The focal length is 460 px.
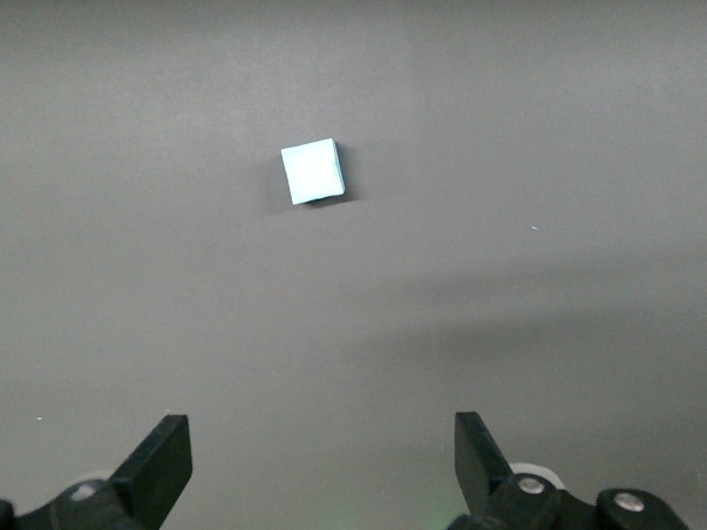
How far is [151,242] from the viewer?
579 mm

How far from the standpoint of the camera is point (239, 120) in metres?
0.548

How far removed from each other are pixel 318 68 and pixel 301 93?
0.111ft

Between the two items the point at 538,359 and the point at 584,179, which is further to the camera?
the point at 538,359

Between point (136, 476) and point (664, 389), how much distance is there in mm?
692

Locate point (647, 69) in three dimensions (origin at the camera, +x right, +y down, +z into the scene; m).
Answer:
(0.341, -0.227, 0.526)

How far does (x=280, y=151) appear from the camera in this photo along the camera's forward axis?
0.555 m

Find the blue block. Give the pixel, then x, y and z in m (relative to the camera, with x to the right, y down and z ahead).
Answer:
(313, 172), at (-0.045, -0.103, 0.512)

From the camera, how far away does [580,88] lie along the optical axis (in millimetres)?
532

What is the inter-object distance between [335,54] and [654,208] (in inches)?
16.95

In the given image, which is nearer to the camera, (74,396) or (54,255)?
(54,255)

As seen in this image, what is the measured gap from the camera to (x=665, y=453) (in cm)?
62.3

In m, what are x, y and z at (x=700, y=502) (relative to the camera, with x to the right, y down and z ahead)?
(0.492, 0.337, 0.637)

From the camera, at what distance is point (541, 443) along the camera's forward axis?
62.4 cm

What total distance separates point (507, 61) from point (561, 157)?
130 millimetres

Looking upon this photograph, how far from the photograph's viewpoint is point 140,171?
562mm

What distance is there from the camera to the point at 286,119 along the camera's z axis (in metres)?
0.547

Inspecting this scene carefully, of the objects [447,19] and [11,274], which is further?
[11,274]
